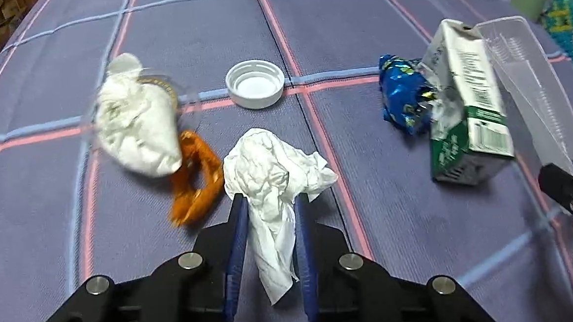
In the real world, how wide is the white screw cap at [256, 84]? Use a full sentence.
Width-wise, the white screw cap at [256, 84] comes in at 4.0 centimetres.

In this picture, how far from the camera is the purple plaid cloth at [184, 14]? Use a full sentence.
The camera sees the purple plaid cloth at [184, 14] at a depth of 27.9 centimetres.

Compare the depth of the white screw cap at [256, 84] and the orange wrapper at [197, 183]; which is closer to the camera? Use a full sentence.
In the comparison between the white screw cap at [256, 84] and the orange wrapper at [197, 183], the closer to the camera is the orange wrapper.

